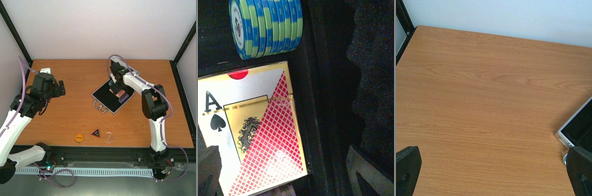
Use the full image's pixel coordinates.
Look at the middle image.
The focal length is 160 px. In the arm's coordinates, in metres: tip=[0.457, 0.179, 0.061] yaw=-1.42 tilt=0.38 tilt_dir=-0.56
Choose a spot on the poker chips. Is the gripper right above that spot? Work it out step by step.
Poker chips: pixel (266, 26)
Where the gripper would land: (277, 139)
Offset right in the image ≈ -0.009 m
Offset up in the image ≈ 0.072 m
Image right, in the arm's axes = (cos(yaw), sin(yaw)) = (cos(-1.42), sin(-1.42)) = (0.150, -0.989)
Image up, in the arm's axes = (-sin(yaw), cos(yaw)) = (0.989, 0.150)
Move = offset right × image right + offset up × image up = -0.009 × (0.150, -0.989) + 0.072 × (0.989, 0.150) = (0.070, 0.020) m
New position = tip + move = (0.457, 0.179) + (0.070, 0.020) = (0.527, 0.199) m
Length of the move = √(0.070² + 0.020²) = 0.073 m
Lined up (within 0.02 m)? 0.073 ≥ 0.02, so no
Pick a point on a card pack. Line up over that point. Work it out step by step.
Card pack: pixel (254, 130)
Where the gripper would land: (277, 139)
Offset right in the image ≈ -0.016 m
Offset up in the image ≈ 0.008 m
Image right, in the arm's axes = (cos(yaw), sin(yaw)) = (cos(-1.42), sin(-1.42)) = (0.150, -0.989)
Image up, in the arm's axes = (-sin(yaw), cos(yaw)) = (0.989, 0.150)
Move = offset right × image right + offset up × image up = -0.016 × (0.150, -0.989) + 0.008 × (0.989, 0.150) = (0.006, 0.017) m
New position = tip + move = (0.457, 0.179) + (0.006, 0.017) = (0.463, 0.196) m
Length of the move = √(0.006² + 0.017²) = 0.018 m
Already lined up (within 0.02 m)? 0.018 < 0.02, so yes
